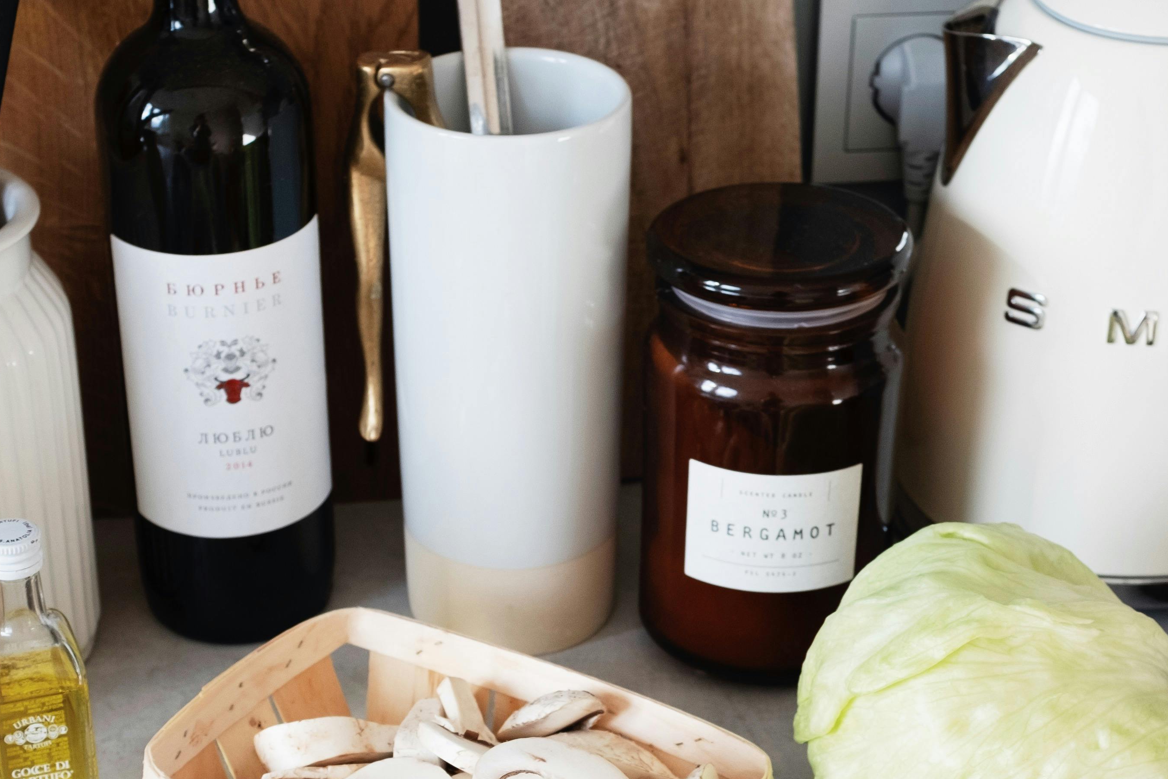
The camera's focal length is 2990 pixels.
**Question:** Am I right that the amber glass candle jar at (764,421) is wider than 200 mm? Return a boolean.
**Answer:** false

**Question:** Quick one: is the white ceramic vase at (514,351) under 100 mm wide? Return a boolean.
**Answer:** true

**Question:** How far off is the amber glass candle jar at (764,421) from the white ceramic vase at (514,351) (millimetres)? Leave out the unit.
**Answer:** 90

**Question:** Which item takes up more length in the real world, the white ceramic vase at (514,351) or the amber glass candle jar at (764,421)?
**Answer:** white ceramic vase

